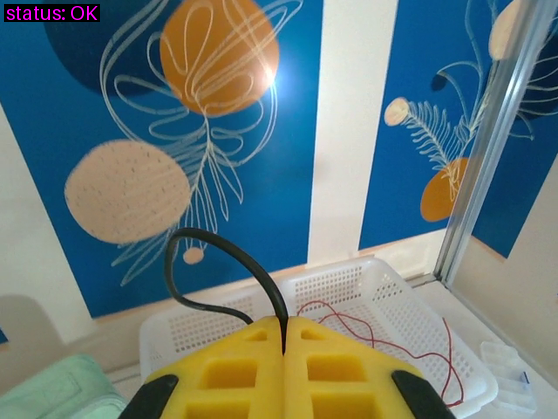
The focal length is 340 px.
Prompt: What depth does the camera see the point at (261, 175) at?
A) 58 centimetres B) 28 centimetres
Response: A

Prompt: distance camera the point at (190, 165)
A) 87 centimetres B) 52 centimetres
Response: B

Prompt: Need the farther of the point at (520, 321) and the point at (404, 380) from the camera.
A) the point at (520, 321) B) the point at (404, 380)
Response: A

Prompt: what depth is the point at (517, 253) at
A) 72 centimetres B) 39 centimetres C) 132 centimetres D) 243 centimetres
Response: A

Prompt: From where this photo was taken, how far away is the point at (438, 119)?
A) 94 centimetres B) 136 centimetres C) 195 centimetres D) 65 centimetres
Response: D

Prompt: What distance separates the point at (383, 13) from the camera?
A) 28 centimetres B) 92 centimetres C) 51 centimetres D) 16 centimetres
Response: C

